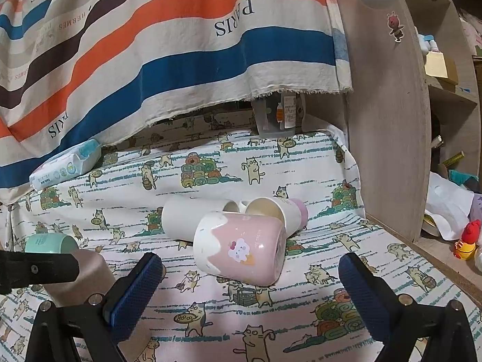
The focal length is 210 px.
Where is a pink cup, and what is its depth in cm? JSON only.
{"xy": [238, 246], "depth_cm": 21.5}
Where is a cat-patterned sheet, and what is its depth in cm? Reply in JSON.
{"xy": [227, 343], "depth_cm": 16.3}
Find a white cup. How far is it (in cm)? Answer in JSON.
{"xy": [183, 212], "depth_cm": 32.2}
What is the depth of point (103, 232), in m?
0.383
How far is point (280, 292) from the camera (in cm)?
22.9
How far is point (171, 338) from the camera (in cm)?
16.8
